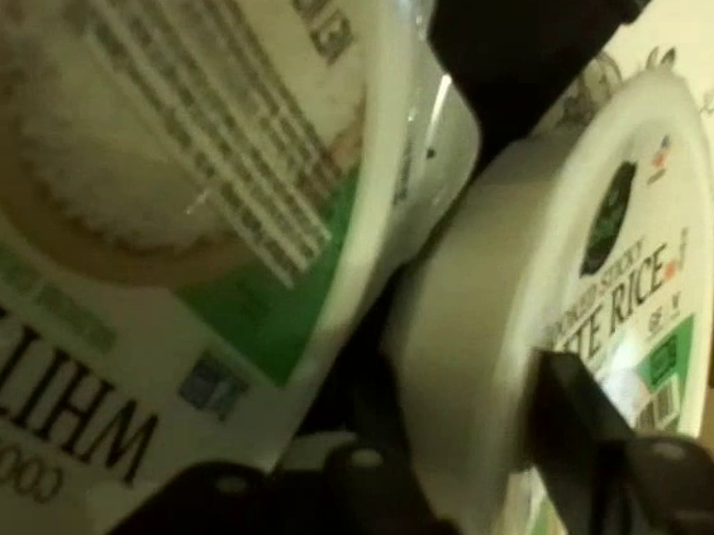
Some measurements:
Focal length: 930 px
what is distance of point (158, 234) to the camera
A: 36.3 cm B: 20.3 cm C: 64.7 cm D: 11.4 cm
D
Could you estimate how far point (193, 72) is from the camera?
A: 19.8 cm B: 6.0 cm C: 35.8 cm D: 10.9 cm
D
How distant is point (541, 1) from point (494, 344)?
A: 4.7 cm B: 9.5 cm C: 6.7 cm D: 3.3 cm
C
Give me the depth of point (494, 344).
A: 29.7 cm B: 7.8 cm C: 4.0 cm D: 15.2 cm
D
